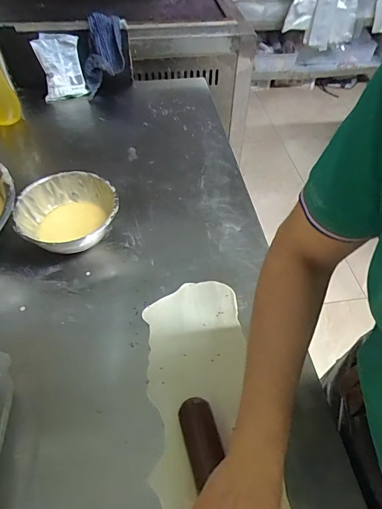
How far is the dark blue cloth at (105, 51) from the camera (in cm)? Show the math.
Edge pixels: (98, 12), (91, 100)
Physical span ≈ 22.0 cm
Span in the image = sqrt((98 - 91)^2 + (100 - 12)^2) = 88 px
Focal length ≈ 360 px
Distance from the camera = focal length * physical span / span in the image = 360 * 22.0 / 88 = 90.0 cm
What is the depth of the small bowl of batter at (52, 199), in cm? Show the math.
Edge pixels: (12, 211), (117, 211)
Physical span ≈ 18.1 cm
Span in the image = 117 - 12 = 105 px
Distance from the camera = focal length * physical span / span in the image = 360 * 18.1 / 105 = 62.1 cm
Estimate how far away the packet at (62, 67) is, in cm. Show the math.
Edge pixels: (52, 33), (64, 99)
Physical span ≈ 16.9 cm
Span in the image = sqrt((64 - 52)^2 + (99 - 33)^2) = 67 px
Distance from the camera = focal length * physical span / span in the image = 360 * 16.9 / 67 = 90.8 cm
